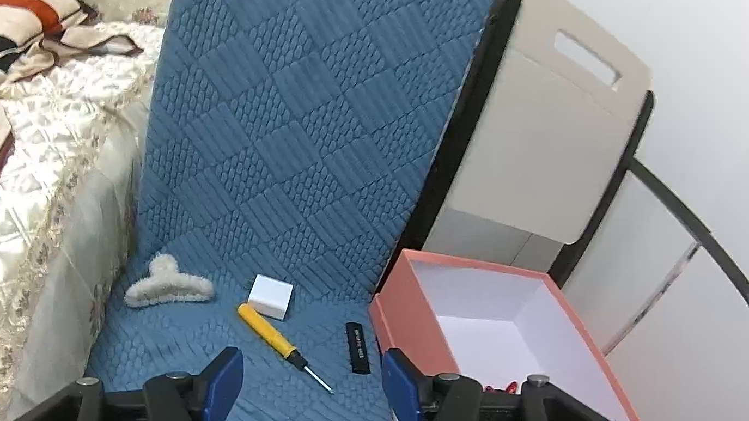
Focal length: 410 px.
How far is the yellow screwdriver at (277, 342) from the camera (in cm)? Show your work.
True span ≈ 16.1 cm
Endpoints: (239, 305), (332, 394)
Apparent span = √((332 − 239)² + (394 − 305)²) = 129 px
Depth = focal length × true span ÷ apparent span = 410 × 16.1 ÷ 129 = 51.2 cm
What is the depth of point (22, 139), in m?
0.375
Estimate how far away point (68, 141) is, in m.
0.420
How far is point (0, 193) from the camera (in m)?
0.310
